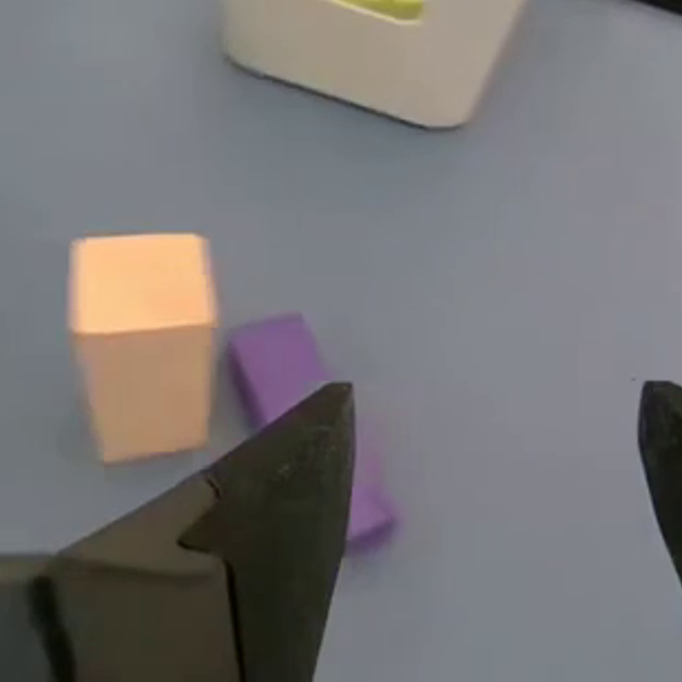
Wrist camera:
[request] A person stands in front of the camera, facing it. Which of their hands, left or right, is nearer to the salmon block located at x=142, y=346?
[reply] right
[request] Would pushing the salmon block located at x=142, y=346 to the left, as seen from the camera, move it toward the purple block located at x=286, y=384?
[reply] no
